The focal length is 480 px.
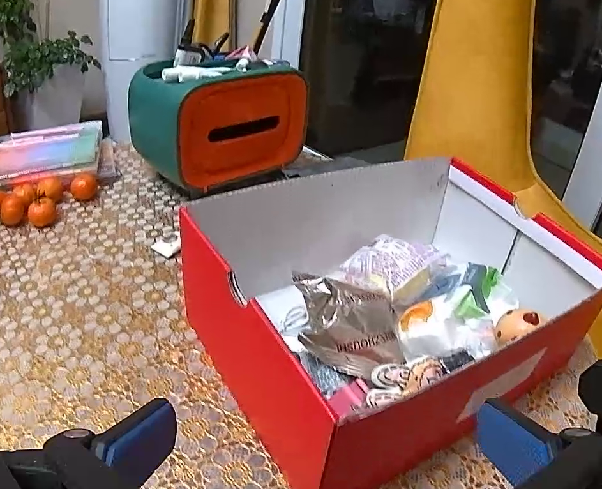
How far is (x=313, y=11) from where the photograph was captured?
154.1cm

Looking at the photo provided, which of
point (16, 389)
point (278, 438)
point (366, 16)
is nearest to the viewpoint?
point (278, 438)

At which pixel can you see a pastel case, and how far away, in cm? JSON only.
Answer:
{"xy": [43, 151], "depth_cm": 54.6}

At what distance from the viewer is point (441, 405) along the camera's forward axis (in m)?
0.235

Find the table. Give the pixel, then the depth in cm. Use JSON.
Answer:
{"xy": [14, 323], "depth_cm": 36.4}

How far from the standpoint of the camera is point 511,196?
0.395 metres

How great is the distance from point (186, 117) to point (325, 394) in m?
0.317

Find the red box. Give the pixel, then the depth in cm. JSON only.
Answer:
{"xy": [282, 368], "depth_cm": 23.1}

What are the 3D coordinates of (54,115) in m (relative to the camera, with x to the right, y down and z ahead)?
(-0.877, -0.475, 1.504)

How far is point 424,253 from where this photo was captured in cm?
40.0

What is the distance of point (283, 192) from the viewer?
37.6 centimetres

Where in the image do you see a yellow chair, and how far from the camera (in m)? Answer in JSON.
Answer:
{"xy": [467, 75], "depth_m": 0.556}

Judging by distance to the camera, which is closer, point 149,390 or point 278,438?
point 278,438

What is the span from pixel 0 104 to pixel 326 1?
1.185 metres

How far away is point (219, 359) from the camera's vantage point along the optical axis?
1.095ft

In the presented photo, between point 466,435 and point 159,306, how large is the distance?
0.270m

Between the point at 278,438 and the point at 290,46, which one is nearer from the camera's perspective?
the point at 278,438

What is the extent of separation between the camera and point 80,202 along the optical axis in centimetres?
54.2

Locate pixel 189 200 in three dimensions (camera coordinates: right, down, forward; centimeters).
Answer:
(-13.2, -5.4, 55.8)

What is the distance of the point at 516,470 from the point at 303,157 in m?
0.602

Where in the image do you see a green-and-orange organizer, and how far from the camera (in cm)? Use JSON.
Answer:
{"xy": [231, 126], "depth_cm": 52.5}

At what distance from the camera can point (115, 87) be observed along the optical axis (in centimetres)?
158.8
